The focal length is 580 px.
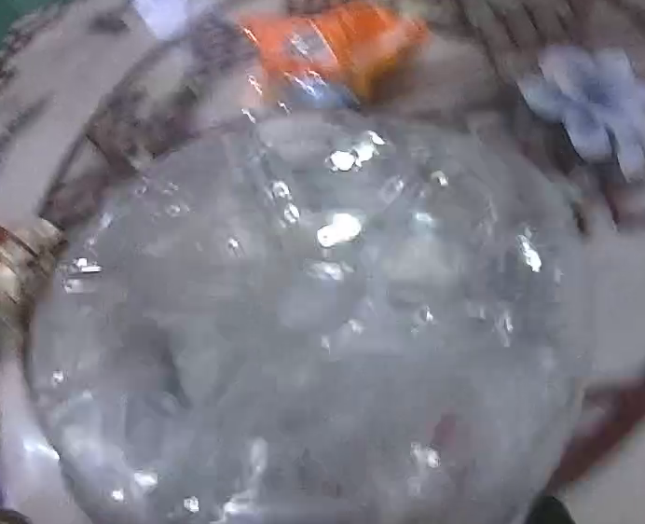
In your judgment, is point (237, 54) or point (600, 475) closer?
point (600, 475)

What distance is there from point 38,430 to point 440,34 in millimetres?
334

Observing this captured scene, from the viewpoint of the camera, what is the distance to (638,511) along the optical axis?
16.9 cm

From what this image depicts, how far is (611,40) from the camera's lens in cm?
28.2

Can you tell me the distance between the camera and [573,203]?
0.789ft

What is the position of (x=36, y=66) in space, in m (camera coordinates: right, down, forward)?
(-0.313, -0.218, 0.549)

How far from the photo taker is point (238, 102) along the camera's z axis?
365 millimetres

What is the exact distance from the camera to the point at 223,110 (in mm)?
365

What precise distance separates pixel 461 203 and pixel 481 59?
25.1cm

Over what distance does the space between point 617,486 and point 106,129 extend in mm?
406

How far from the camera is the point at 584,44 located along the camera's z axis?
0.287 m

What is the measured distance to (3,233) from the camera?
335 millimetres

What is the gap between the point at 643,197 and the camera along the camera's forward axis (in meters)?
0.230

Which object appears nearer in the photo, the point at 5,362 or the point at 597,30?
the point at 597,30

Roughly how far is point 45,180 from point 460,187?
1.326 feet

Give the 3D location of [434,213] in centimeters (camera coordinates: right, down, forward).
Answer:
(1.8, -0.8, 9.1)

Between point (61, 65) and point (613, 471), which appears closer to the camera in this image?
point (613, 471)
